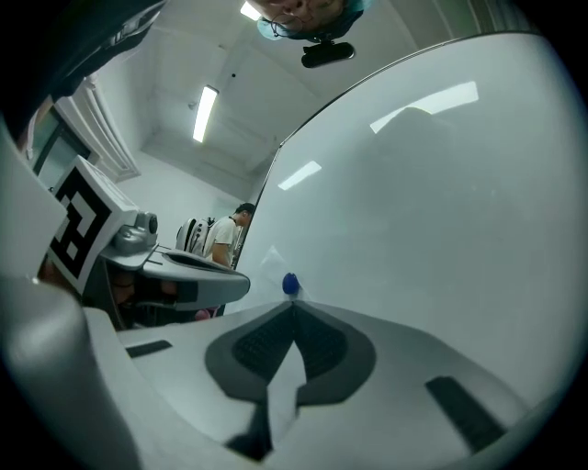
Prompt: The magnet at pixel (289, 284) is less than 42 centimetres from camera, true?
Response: yep

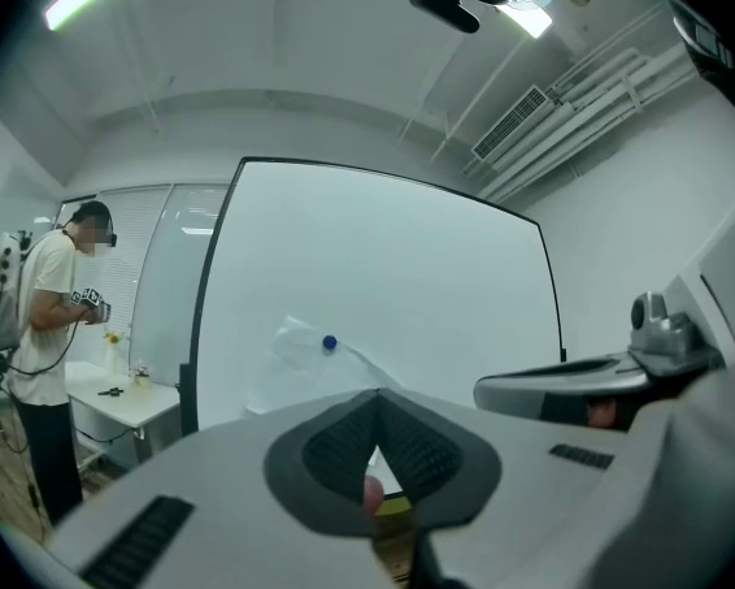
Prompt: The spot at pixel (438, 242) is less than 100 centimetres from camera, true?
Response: yep

